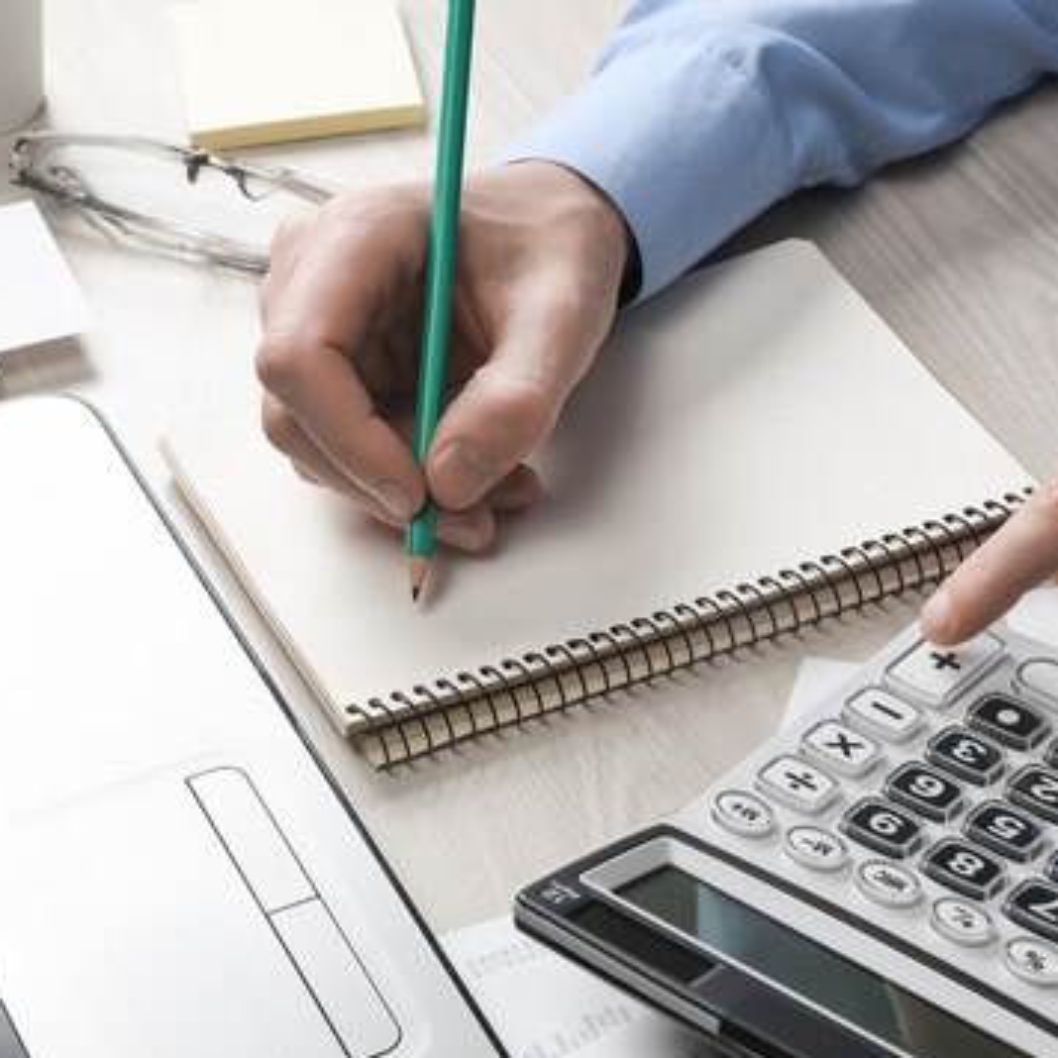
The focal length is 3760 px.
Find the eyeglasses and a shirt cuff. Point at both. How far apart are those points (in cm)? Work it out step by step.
Eyeglasses: pixel (161, 203), depth ≈ 118.6 cm
Shirt cuff: pixel (670, 150), depth ≈ 115.4 cm
Gap across the image ≈ 16.0 cm
Depth gap = 118.6 − 115.4 = 3.2 cm
Straight-line distance = √(gap across the image² + depth gap²) = √(16.0² + 3.2²) = 16.3 cm
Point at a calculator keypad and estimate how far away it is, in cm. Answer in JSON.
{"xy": [1032, 827], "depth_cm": 95.3}
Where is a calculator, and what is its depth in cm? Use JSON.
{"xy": [967, 896], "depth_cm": 93.8}
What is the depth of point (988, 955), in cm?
92.4
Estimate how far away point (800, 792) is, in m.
0.962
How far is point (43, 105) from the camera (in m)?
1.231
